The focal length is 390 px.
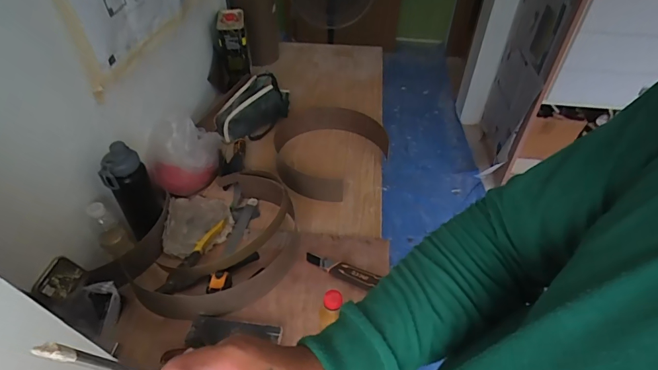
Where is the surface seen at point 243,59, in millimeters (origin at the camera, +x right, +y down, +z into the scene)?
(-297, -435, 1333)

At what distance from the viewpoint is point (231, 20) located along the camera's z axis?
129.5cm

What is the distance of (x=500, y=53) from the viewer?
1.83 m

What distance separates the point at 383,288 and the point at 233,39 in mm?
1164

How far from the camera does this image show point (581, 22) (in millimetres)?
1288

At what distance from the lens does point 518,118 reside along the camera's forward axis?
1.63 metres

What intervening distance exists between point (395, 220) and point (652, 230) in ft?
4.76

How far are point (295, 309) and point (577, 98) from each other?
4.454ft

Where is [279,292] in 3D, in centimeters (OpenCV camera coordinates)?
(-10.5, 22.8, 81.8)

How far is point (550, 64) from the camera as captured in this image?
56.45 inches

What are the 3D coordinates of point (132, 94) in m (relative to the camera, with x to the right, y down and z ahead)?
(-0.442, -0.204, 0.868)

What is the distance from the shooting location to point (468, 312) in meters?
0.33

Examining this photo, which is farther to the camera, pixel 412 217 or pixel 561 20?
pixel 412 217

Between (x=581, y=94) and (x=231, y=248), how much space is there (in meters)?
1.40

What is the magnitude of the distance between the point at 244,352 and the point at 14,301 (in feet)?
1.06

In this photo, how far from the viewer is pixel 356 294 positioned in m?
0.81

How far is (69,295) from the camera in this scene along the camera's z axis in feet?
2.27

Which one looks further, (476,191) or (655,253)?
(476,191)

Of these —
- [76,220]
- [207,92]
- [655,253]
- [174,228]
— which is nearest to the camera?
[655,253]

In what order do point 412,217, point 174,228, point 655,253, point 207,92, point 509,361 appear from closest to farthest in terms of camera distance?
point 655,253 → point 509,361 → point 174,228 → point 207,92 → point 412,217

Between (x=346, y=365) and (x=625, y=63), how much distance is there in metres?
1.63

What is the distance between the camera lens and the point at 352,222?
95.9 cm

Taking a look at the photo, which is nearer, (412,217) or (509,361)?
(509,361)
